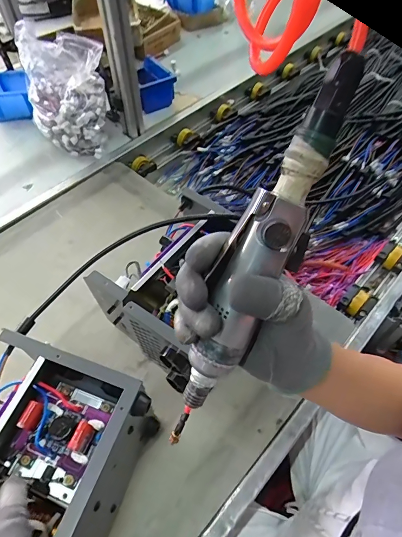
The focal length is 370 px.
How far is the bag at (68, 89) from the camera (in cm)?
77.0
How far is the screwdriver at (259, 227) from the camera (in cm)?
26.4
